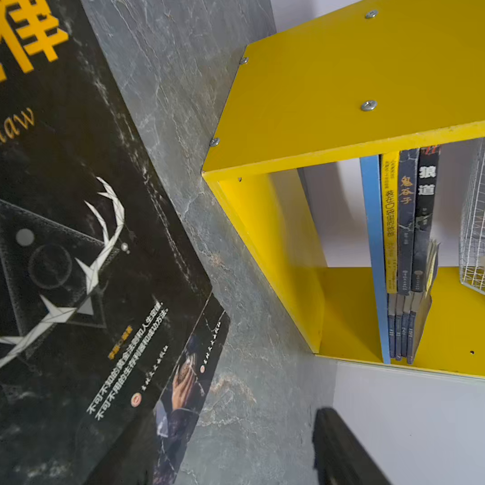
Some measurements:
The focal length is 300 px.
Image-frame vertical shift to point the gripper at the yellow book at (391, 157): Up
the black book at (418, 283) sideways distance from gripper: 8.5 inches right
TCP to the black book at (418, 283) along tool axis: 9.1 inches
the yellow book at (391, 157) lateral side relative to the gripper: Right
remaining stroke from the fingertips to the yellow book at (391, 157): 6.3 inches
